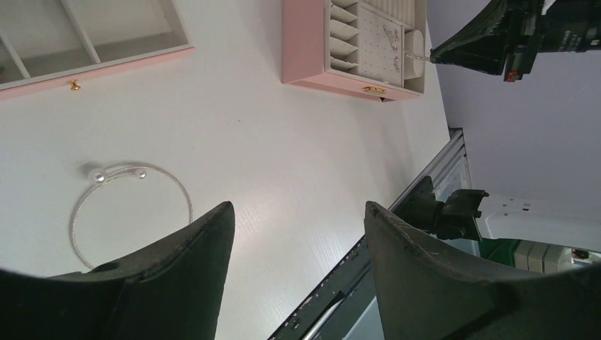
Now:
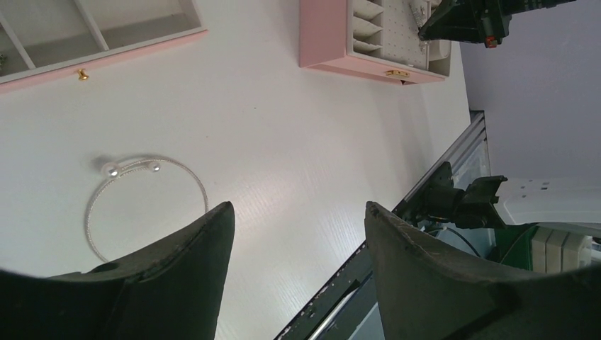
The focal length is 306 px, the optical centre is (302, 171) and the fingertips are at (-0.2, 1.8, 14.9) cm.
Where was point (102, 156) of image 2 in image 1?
[90, 163]
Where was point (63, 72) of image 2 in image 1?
[56, 82]
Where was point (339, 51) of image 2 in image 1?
[318, 68]
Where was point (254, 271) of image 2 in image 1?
[238, 280]
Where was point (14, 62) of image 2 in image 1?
[10, 72]
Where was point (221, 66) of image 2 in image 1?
[207, 80]
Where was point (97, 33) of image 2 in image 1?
[90, 48]
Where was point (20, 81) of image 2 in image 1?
[16, 89]
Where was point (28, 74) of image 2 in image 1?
[23, 83]
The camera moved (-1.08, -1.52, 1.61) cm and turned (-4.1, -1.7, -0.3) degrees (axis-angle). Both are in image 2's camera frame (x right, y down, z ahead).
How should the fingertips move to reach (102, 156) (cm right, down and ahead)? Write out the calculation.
In image 1: (90, 163)
Lens distortion: small
Corrected for the turn = (90, 163) rotated by (4.1, 1.7, 0.3) degrees = (102, 140)
Parallax in y = 140 - 156 = -16 px
Pixels from centre = 140 - 171 = -31 px
Depth = (focal length × move down - pixels from centre × move ahead) / parallax = (306 × (-1.52) - (-31) × 1.61) / (-16) = (-465.12 - (-49.91)) / (-16) = -415.21 / (-16) = 26.0 cm
Right of the camera ≈ -17.2 cm
Down from the camera ≈ -1.2 cm
Offset = (right, down, depth) - fingertips = (-17.2, -1.2, 26.0) - (-0.2, 1.8, 14.9) = (-17.0, -3.0, 11.1) cm
Is that point where the fingertips would close? no
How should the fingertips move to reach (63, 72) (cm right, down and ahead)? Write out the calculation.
In image 1: (56, 82)
Lens distortion: small
Corrected for the turn = (56, 82) rotated by (4.1, 1.7, 0.3) degrees = (66, 59)
Parallax in y = 59 - 72 = -13 px
Pixels from centre = 59 - 171 = -112 px
Depth = (focal length × move down - pixels from centre × move ahead) / parallax = (306 × (-1.52) - (-112) × 1.61) / (-13) = (-465.12 - (-180.32)) / (-13) = -284.8 / (-13) = 21.9 cm
Right of the camera ≈ -17.3 cm
Down from the camera ≈ -7.2 cm
Offset = (right, down, depth) - fingertips = (-17.3, -7.2, 21.9) - (-0.2, 1.8, 14.9) = (-17.1, -9.0, 7.0) cm
Is that point where the fingertips would close? no
